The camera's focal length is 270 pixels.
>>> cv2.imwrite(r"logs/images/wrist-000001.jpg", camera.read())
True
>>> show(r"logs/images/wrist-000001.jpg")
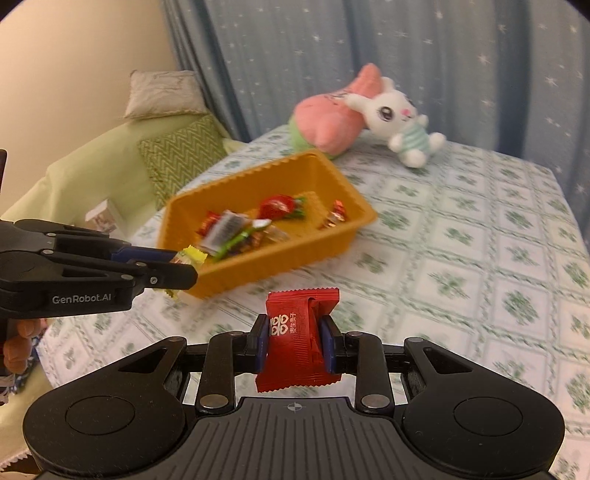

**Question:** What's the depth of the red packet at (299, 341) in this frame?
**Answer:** That's 4.8 inches.

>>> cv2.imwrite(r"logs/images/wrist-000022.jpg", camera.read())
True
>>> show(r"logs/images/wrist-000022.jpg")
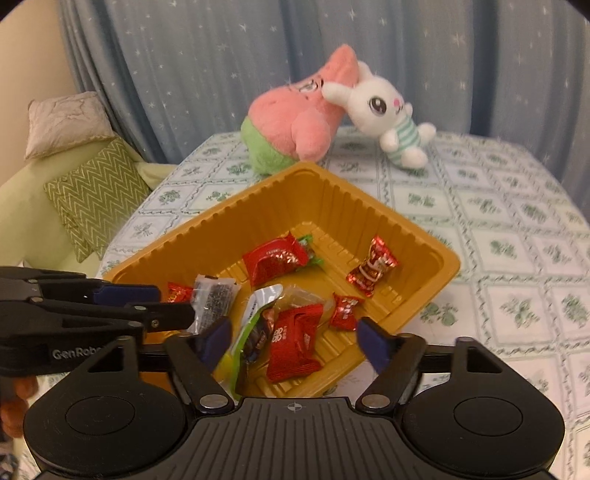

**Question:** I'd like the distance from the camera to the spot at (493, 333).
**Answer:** 8.1 inches or so.

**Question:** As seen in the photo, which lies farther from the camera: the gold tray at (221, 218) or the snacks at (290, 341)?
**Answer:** the gold tray

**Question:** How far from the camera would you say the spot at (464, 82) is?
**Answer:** Roughly 16.2 inches.

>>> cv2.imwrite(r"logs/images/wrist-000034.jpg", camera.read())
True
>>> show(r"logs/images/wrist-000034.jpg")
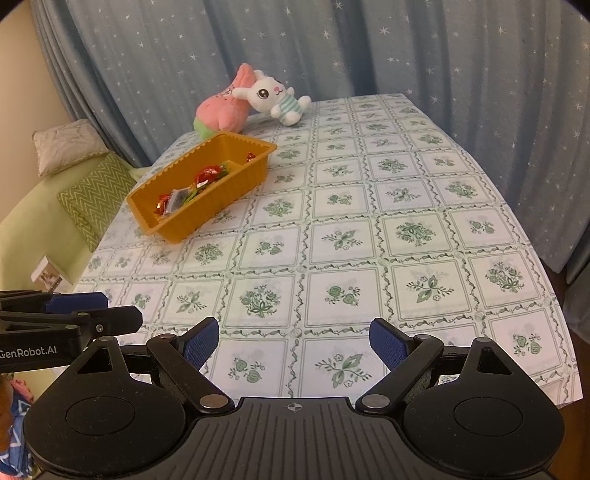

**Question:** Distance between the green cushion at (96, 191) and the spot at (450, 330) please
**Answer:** Around 58.8 inches, point to point.

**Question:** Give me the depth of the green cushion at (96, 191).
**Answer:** That's 43.3 inches.

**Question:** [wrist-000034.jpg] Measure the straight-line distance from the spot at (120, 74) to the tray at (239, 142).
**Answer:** It's about 43.9 inches.

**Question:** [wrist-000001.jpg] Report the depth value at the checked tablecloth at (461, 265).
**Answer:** That's 11.8 inches.

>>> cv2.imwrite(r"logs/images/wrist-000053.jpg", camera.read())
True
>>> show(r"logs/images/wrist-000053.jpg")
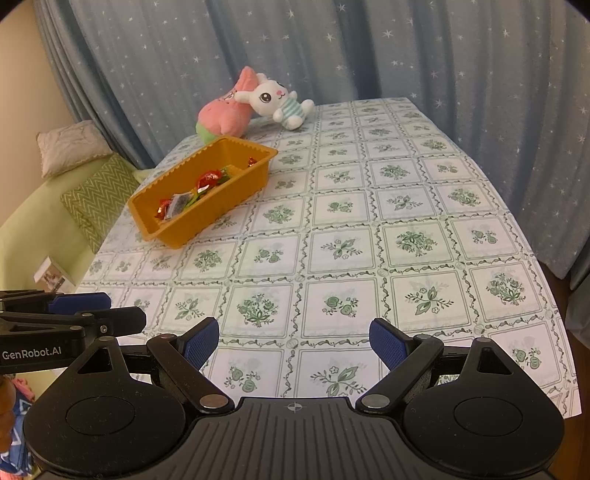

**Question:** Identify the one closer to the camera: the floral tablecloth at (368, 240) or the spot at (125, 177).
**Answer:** The floral tablecloth at (368, 240) is the nearer one.

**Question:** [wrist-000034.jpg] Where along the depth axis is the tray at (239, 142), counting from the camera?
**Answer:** It's 21.1 inches away.

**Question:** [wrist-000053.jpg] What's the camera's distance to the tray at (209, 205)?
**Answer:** Somewhere near 17.4 inches.

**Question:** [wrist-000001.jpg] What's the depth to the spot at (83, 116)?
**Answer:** I'd say 40.7 inches.

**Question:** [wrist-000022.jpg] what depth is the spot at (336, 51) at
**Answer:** It's roughly 13.5 inches from the lens.

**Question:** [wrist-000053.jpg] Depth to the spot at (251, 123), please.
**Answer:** 31.9 inches, roughly.

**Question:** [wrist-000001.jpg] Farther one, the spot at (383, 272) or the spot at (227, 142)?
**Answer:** the spot at (227, 142)

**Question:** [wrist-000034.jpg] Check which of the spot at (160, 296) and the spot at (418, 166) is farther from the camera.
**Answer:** The farther one is the spot at (418, 166).

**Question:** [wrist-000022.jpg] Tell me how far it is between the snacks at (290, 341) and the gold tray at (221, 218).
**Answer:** Just about 5.9 inches.

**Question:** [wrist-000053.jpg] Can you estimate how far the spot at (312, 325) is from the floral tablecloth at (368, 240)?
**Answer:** About 5.5 inches apart.

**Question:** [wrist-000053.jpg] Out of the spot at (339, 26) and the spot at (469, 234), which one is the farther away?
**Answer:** That would be the spot at (339, 26).

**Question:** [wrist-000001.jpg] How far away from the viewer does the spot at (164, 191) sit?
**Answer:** The depth is 48.1 inches.

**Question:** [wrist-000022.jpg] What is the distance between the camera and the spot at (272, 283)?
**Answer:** 11.2 inches.

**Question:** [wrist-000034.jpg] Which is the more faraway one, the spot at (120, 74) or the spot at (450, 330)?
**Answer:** The spot at (120, 74) is deeper.

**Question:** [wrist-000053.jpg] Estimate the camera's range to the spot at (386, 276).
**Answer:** Close to 12.4 inches.

